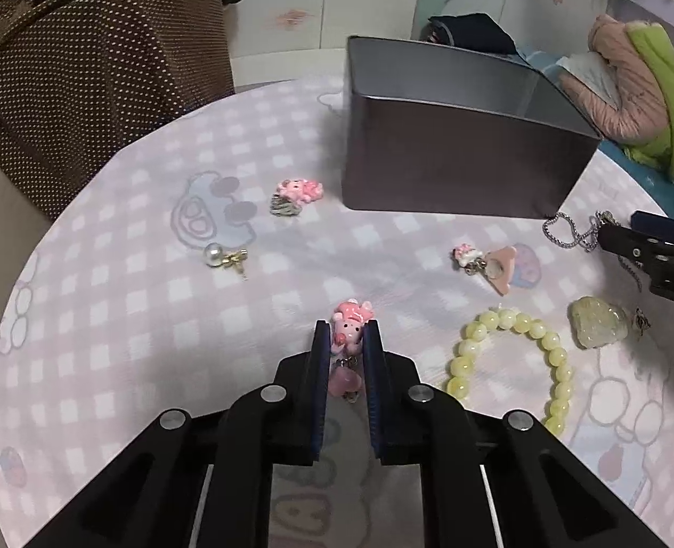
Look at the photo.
From the camera's viewpoint, the farther of the pink pig charm near (351, 324) and the pearl earring near (223, 258) is the pearl earring.
In this image, the depth of the checked round table near (132, 311) is roughly 13.6 centimetres.
As far as I can tell, the tag near (489, 266) is 15.4 centimetres from the camera.
Depth comparison of the pale green stone pendant near (599, 324) and the spot at (568, 472): the farther is the pale green stone pendant near (599, 324).
Between the spot at (311, 294) and the spot at (266, 453), the one closer to the camera is the spot at (266, 453).
Given the spot at (485, 259) and the spot at (305, 50), the farther one from the lens is the spot at (305, 50).
As far as I can tell, the grey open box near (452, 156) is 14.3 centimetres from the camera.
The spot at (349, 179) appears at a camera distance of 16.1 centimetres.
